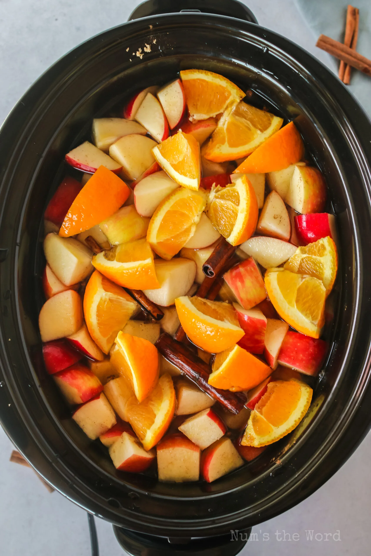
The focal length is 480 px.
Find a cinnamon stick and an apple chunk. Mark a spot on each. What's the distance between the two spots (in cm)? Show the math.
Cinnamon stick: pixel (198, 372), depth ≈ 33.5 cm
Apple chunk: pixel (172, 280), depth ≈ 32.7 cm
Offset across the image ≈ 6.7 cm
Depth offset = 33.5 - 32.7 = 0.8 cm
Straight-line distance = √(offset across the image² + depth offset²) = √(6.7² + 0.8²) = 6.7 cm
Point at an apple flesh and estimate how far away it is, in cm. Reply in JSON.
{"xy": [178, 459], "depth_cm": 32.7}
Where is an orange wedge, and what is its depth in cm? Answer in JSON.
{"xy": [106, 310], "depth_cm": 32.4}
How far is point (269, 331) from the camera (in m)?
0.334
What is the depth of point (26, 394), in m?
0.310
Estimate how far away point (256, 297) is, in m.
0.332
